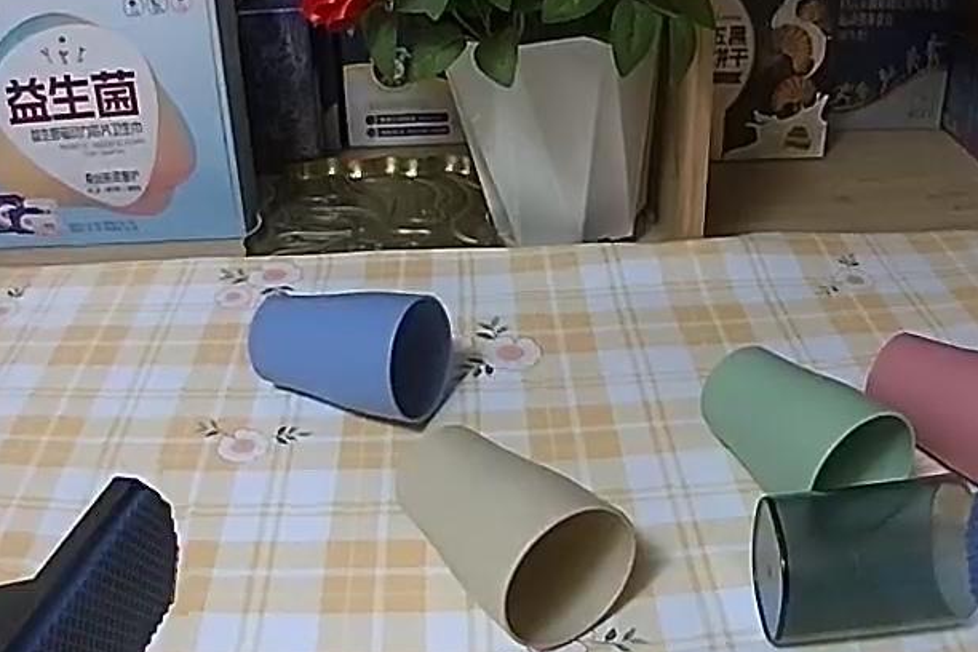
[request] From the camera, which is not to the left of the other, the slate-blue cup seen at (x=363, y=350) or the beige cup seen at (x=523, y=537)?
[reply] The beige cup.
[request] A crop window is centered on the beige cup seen at (x=523, y=537). To re-center it on the slate-blue cup seen at (x=363, y=350), which way should it slide, left or right?
[reply] Left.
